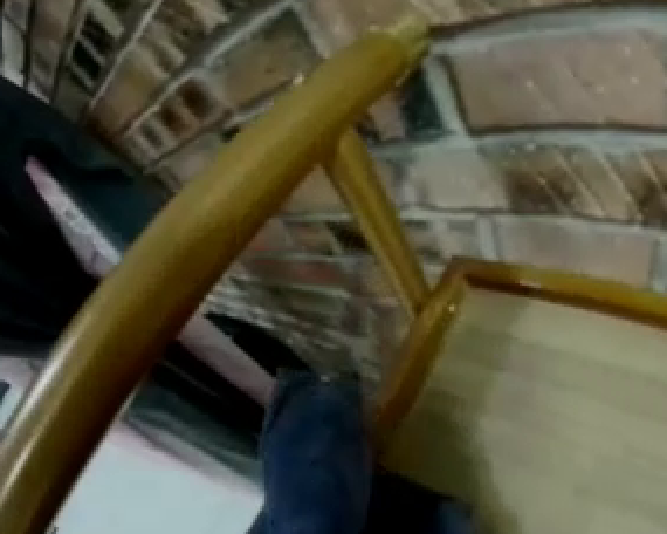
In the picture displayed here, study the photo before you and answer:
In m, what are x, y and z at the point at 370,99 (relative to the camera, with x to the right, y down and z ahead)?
(0.016, -0.070, 0.152)

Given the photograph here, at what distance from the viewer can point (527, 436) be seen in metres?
0.134

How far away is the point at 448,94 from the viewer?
20.9 centimetres

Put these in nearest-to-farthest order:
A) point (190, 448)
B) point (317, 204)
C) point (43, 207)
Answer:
point (317, 204)
point (43, 207)
point (190, 448)

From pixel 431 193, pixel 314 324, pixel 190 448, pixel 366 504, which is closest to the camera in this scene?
pixel 366 504

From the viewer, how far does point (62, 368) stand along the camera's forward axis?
0.265ft

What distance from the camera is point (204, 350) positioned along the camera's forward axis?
0.596 meters

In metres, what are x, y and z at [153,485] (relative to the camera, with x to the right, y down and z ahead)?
(-0.713, 0.808, 1.084)

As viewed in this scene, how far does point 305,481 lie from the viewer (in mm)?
85

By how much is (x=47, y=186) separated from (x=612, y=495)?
0.697 metres

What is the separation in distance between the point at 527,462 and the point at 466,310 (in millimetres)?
92

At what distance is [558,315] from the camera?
16.9cm

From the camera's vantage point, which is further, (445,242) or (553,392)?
(445,242)

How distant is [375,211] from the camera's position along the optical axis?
0.168 metres

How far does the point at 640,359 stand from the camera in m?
0.133

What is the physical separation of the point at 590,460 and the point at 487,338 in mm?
80

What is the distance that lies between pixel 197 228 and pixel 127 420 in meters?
0.479

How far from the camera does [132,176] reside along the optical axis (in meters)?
0.514

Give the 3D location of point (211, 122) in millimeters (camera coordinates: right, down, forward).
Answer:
(-114, -145, 346)

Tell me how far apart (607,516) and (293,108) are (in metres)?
0.194

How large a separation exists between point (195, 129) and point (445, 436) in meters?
0.368

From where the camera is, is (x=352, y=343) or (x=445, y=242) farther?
(x=352, y=343)

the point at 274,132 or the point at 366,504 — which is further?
the point at 274,132
